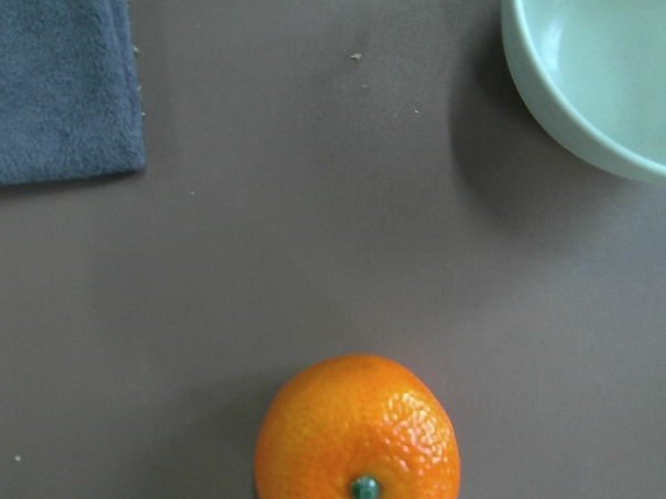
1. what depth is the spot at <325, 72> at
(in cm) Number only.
22.0
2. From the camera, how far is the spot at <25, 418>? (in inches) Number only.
8.2
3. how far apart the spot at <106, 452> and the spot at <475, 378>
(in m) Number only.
0.155
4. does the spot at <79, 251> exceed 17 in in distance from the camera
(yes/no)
no
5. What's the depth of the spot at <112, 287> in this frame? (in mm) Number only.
212
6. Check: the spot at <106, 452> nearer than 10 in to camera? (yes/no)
yes
